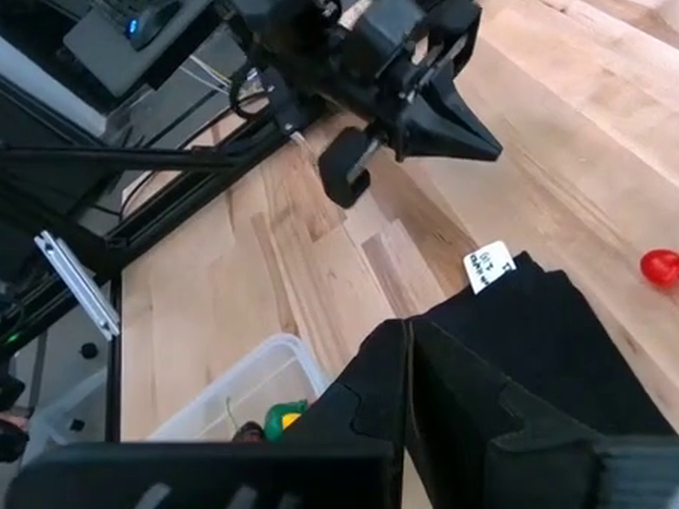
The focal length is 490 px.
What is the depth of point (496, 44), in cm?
51.7
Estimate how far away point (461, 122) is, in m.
0.37
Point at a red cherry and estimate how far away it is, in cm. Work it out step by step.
Position in the image: (661, 262)
Edge pixels: (654, 284), (671, 250)
Apparent size = sqrt((671 - 654)^2 + (284 - 250)^2) = 38 px
Actual size: about 2.3 cm
Depth = focal length * actual size / apparent size = 490 * 2.3 / 38 = 29.7 cm
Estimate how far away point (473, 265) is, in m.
0.39
